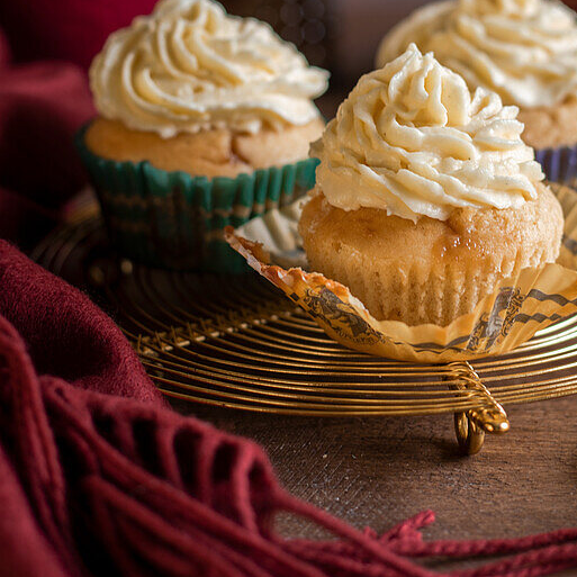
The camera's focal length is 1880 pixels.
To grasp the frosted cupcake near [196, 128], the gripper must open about 7 centimeters.
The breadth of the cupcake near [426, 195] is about 7 centimeters.
